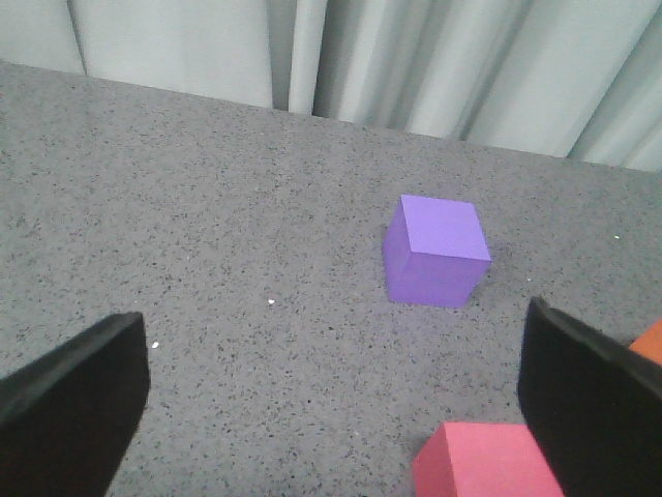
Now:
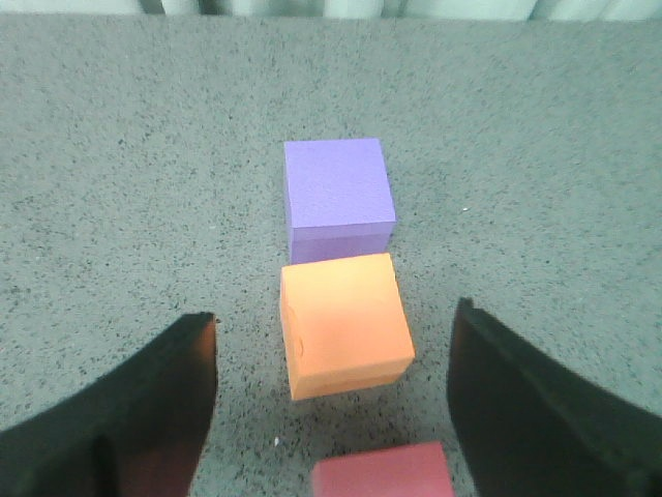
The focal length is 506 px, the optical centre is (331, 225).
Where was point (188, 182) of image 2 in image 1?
[307, 224]
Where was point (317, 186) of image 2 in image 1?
[428, 226]
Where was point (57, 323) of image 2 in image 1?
[202, 307]
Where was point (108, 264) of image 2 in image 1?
[243, 271]
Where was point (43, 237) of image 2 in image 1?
[194, 243]
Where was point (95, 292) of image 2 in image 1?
[233, 290]
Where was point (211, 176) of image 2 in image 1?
[325, 222]
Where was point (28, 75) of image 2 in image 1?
[187, 132]
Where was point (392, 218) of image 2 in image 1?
[487, 258]
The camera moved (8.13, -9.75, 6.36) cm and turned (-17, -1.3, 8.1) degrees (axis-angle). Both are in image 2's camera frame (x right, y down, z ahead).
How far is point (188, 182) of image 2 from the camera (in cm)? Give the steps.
In image 1: (307, 224)
Lens distortion: small
With the camera's turn undone = (307, 224) rotated by (17, 1.3, -8.1) degrees = (307, 73)
Shift in x = 307 - 188 = 119 px
Pixels from centre = 307 - 331 = -24 px
Depth = (focal length * move right - pixels from centre * move ahead) / shift = (506 * 8.13 - (-24) * 6.36) / 119 = (4113.78 - (-152.64)) / 119 = 4266.42 / 119 = 35.9 cm
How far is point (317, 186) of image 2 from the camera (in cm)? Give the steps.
In image 1: (428, 226)
Lens distortion: small
With the camera's turn undone = (428, 226) rotated by (17, 1.3, -8.1) degrees = (433, 56)
Shift in y = 56 - 186 = -130 px
Pixels from centre = 56 - 225 = -169 px
Depth = (focal length * move down - pixels from centre * move ahead) / shift = (506 * (-9.75) - (-169) * 6.36) / (-130) = (-4933.5 - (-1074.84)) / (-130) = -3858.66 / (-130) = 29.7 cm
